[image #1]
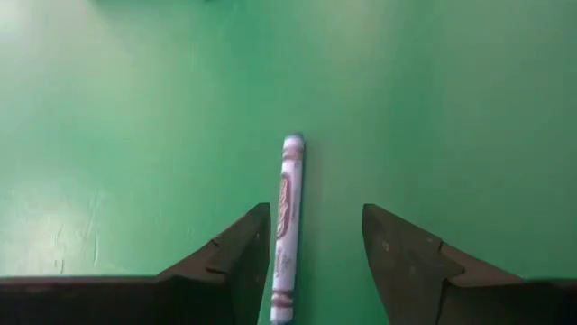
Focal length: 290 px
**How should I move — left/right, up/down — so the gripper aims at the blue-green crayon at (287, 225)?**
left 0.5 in, down 0.4 in

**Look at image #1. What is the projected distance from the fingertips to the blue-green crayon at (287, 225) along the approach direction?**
0.3 in

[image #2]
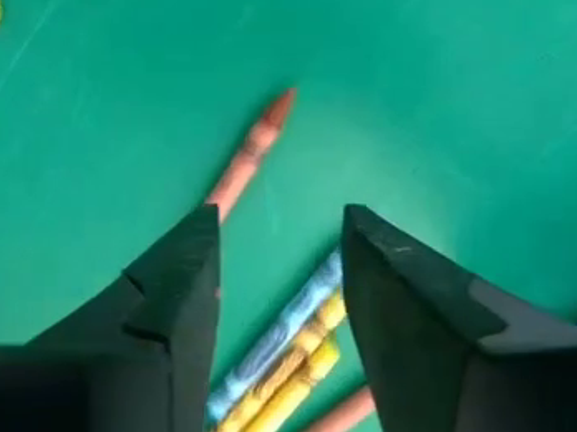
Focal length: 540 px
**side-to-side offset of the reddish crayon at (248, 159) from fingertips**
left 0.3 in

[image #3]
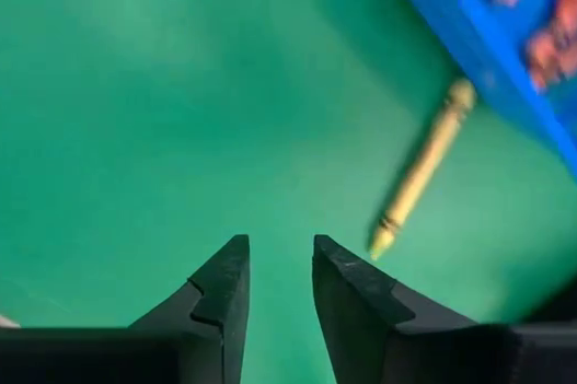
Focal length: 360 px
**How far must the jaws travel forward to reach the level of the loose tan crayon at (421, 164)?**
2.5 in

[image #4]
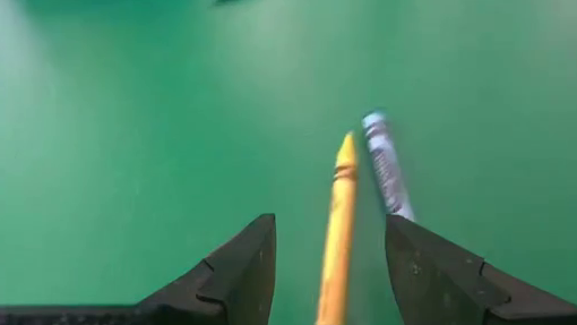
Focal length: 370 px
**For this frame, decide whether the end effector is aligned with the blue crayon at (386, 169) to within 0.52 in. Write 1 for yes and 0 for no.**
0

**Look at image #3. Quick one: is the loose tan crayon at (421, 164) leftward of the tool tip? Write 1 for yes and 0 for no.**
0

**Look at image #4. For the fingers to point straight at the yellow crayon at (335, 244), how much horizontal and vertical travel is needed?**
right 0.1 in, down 0.5 in

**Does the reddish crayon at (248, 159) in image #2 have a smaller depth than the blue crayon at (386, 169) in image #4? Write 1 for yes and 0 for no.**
0

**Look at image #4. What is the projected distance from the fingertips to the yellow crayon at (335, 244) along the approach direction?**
0.6 in

